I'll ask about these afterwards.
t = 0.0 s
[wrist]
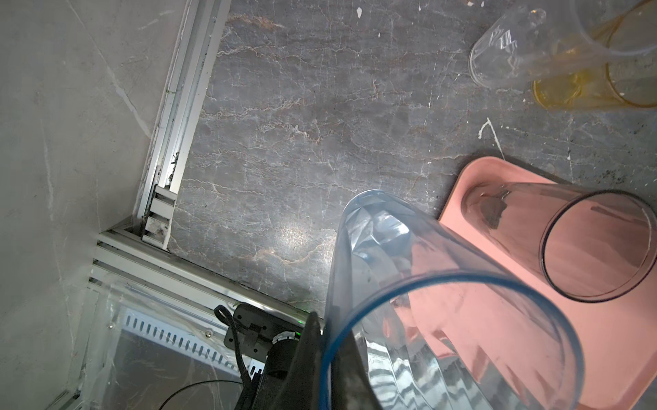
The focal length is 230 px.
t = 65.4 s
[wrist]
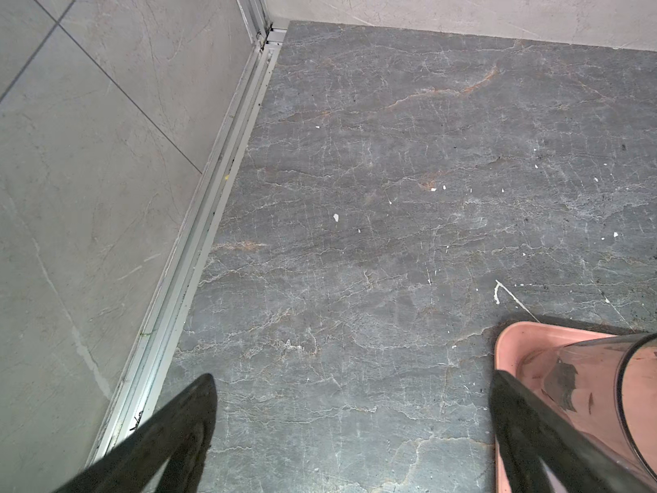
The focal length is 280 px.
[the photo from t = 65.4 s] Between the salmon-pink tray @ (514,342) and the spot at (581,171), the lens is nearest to the salmon-pink tray @ (514,342).
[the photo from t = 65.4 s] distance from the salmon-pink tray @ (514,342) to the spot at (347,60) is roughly 431 mm
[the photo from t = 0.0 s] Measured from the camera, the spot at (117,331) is 361 mm away.
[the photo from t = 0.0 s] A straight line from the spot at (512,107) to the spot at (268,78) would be 309 mm long.
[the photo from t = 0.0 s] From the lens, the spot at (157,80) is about 330 mm away.
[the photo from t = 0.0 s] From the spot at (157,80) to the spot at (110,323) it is 355 mm.
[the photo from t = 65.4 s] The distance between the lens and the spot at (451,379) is 280 mm.
